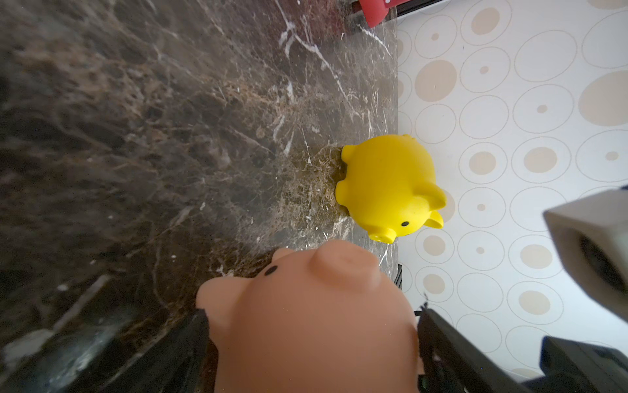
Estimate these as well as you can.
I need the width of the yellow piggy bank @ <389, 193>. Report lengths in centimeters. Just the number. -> 10.4
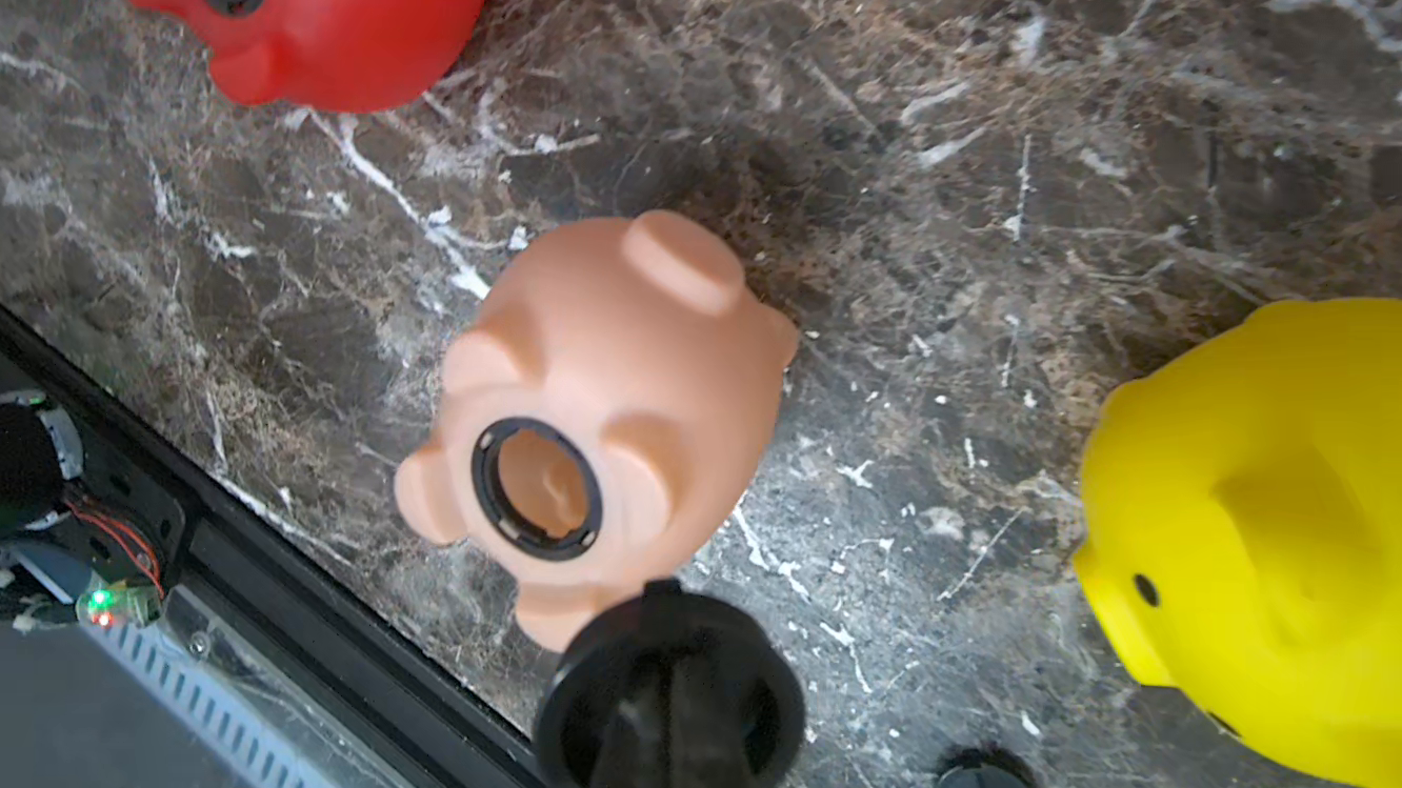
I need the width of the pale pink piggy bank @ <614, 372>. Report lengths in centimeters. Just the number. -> 11.2
